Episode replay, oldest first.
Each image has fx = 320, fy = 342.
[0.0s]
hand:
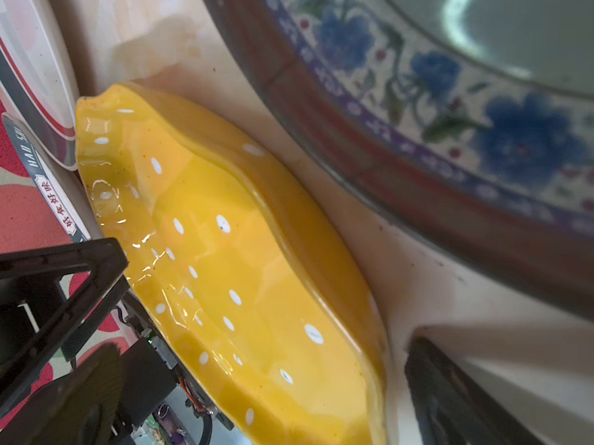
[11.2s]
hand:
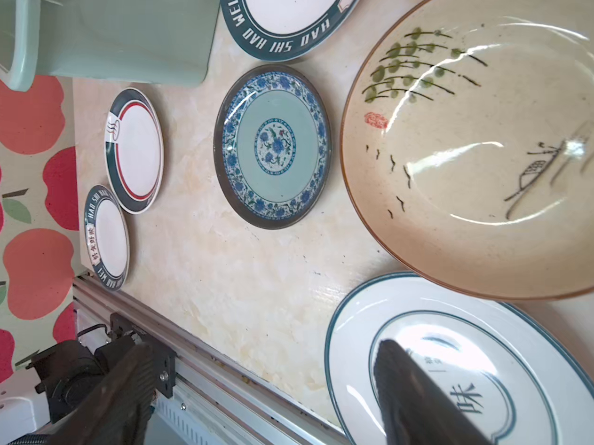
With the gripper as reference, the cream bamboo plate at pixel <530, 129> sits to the right.
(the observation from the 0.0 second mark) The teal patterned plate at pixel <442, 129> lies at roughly 5.6 cm from the camera.
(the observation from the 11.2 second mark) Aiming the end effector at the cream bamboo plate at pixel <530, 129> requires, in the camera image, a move up.
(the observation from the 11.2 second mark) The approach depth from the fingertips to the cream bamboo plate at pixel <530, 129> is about 11.9 cm.
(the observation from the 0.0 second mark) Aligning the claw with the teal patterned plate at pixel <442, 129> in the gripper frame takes 3.3 cm right and 7.0 cm up.
